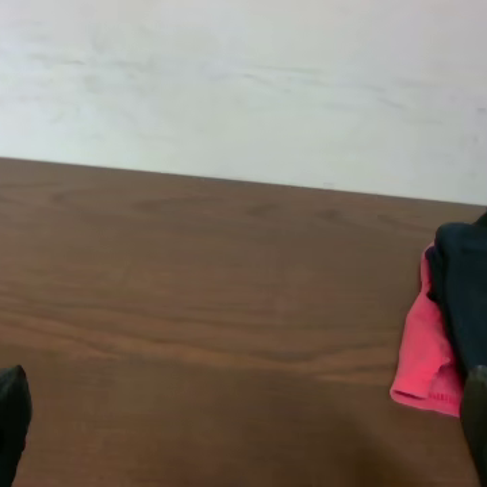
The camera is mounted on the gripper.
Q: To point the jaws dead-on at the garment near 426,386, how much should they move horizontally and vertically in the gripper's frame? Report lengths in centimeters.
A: It's 13.0 cm right and 15.3 cm down in the gripper's frame.
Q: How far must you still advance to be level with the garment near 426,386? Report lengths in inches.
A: 6.8 in from the fingertips.
